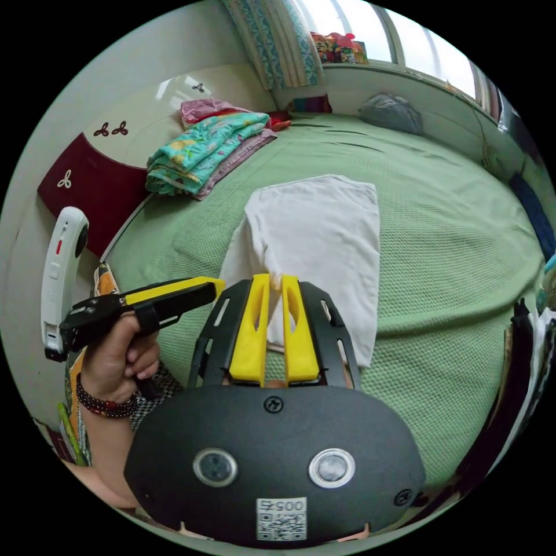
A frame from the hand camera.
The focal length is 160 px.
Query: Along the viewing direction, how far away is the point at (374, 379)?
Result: The point at (374, 379) has a depth from the camera of 15.3 centimeters.
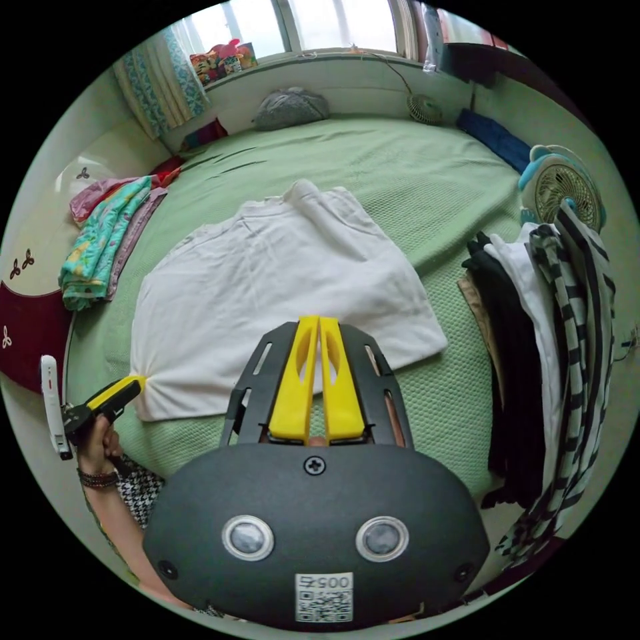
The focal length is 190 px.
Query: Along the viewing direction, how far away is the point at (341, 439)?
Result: The point at (341, 439) has a depth from the camera of 5.8 centimeters.
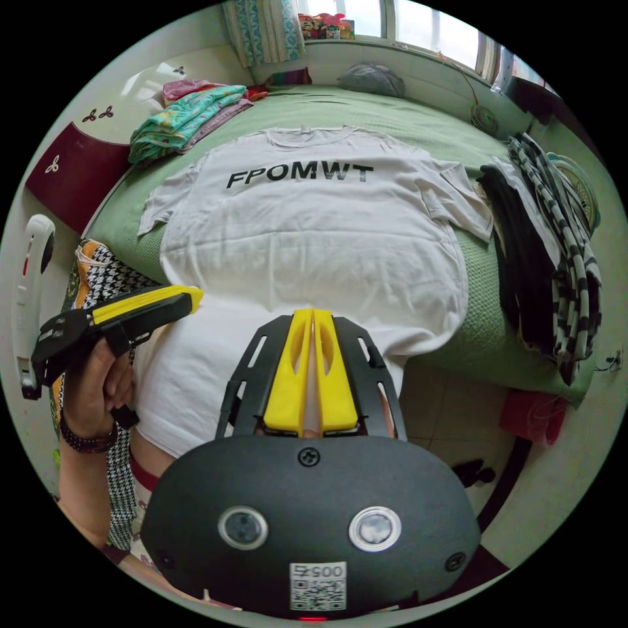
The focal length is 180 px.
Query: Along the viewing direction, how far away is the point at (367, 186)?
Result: The point at (367, 186) has a depth from the camera of 23.3 centimeters.
